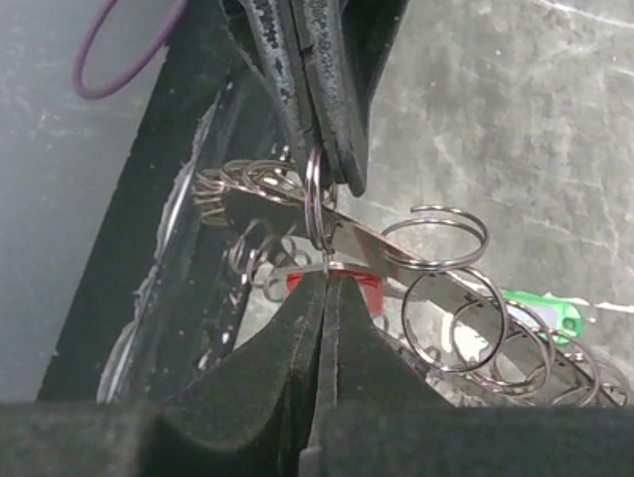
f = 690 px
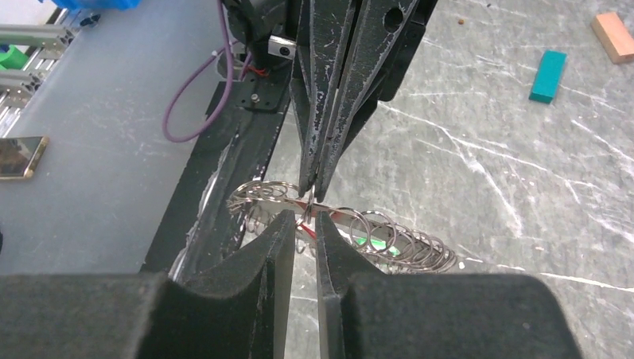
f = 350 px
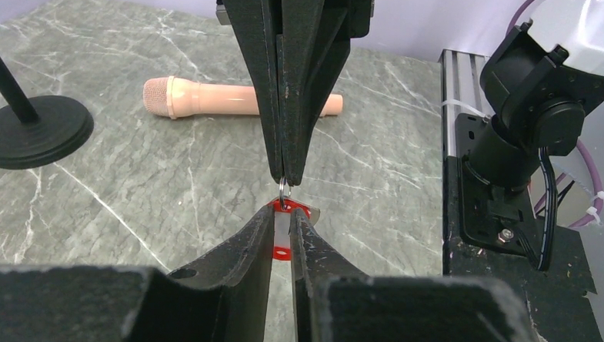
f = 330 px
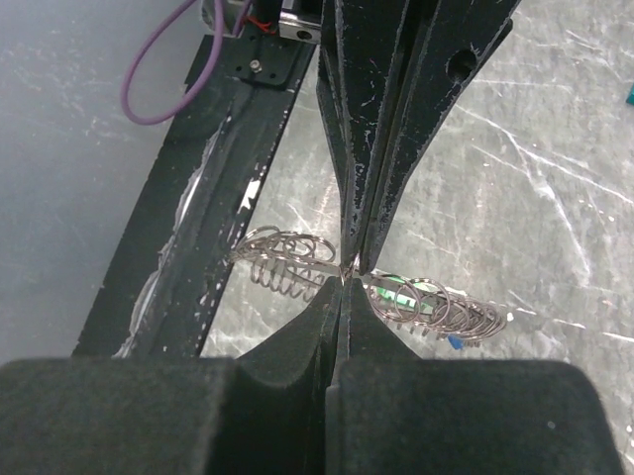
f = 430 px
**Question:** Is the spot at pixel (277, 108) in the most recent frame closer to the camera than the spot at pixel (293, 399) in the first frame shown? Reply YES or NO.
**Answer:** NO

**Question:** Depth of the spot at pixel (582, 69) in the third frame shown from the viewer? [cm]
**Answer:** 24.3 centimeters

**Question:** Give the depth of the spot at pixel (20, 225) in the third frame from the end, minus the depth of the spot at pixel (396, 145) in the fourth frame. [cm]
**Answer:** 37.7 centimeters

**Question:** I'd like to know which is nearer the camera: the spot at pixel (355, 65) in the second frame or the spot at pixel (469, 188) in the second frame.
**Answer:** The spot at pixel (355, 65) in the second frame

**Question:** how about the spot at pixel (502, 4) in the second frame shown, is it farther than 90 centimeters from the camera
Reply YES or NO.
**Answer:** NO

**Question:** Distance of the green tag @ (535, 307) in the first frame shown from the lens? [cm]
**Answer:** 35.3 centimeters

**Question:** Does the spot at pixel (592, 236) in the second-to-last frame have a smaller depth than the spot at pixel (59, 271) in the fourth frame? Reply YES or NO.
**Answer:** YES

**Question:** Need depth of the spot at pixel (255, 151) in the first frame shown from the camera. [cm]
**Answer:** 44.8 centimeters

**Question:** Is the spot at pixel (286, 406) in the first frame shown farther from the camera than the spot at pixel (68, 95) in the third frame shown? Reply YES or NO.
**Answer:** NO

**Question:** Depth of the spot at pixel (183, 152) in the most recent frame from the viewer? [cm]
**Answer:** 45.8 centimeters

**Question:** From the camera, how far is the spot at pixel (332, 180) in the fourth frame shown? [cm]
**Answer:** 42.0 centimeters

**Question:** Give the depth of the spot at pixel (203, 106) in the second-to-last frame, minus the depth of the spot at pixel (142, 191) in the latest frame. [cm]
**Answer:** -6.8 centimeters

